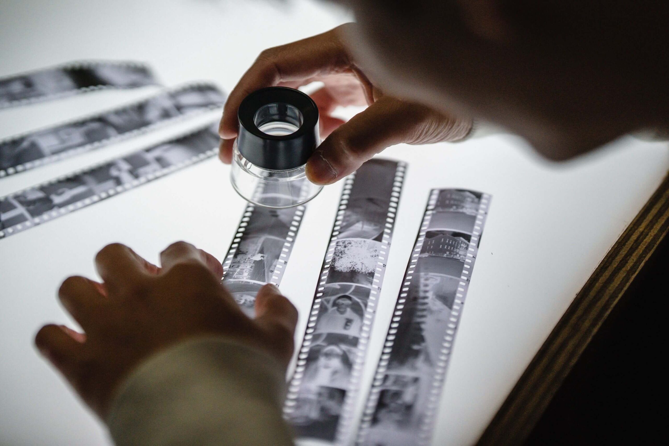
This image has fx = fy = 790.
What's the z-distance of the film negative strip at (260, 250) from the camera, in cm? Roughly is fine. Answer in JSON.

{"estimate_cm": 49}

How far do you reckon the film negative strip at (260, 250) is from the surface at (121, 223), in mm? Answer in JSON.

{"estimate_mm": 91}

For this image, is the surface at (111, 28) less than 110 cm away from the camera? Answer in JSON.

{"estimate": true}

